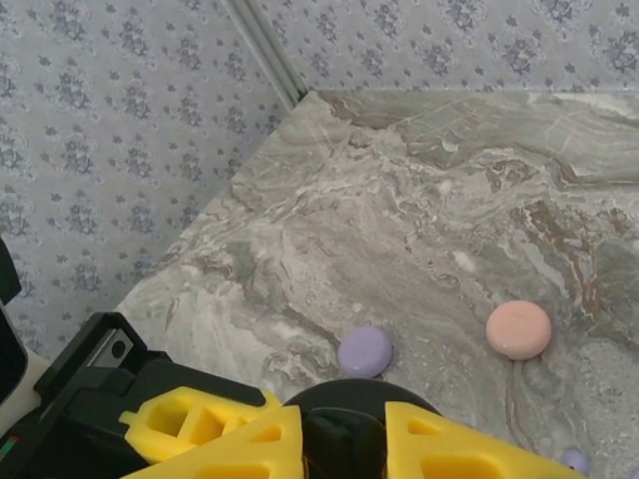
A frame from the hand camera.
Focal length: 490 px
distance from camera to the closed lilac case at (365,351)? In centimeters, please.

Approx. 42.9 centimeters

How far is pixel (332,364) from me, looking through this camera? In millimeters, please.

Approx. 460 millimeters

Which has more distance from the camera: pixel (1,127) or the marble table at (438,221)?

Pixel (1,127)

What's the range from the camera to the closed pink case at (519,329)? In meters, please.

Approx. 0.374 meters

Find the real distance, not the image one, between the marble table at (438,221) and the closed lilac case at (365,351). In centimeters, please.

Approx. 16.8 centimeters

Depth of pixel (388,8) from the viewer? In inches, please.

Approx. 25.3 inches

